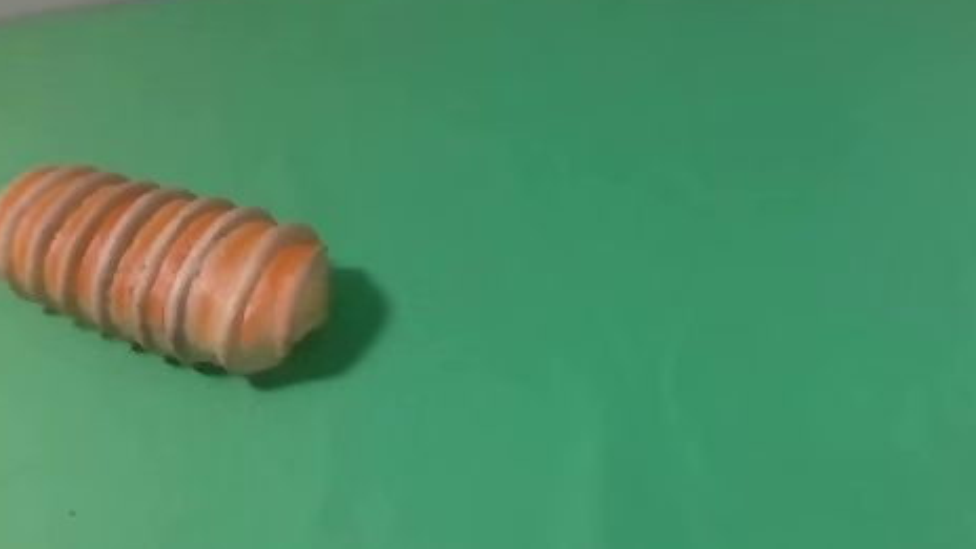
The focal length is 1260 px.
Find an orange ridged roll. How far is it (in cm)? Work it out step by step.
Location: (181, 274)
Edges: (130, 341), (176, 190)
Apparent size = √((176 − 130)² + (341 − 190)²) = 158 px
Physical size ≈ 5.8 cm
Distance = focal length × physical size / apparent size = 1260 × 5.8 / 158 = 46.3 cm
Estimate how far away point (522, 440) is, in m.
0.433
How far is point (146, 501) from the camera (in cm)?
43.4
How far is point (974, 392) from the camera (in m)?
0.426
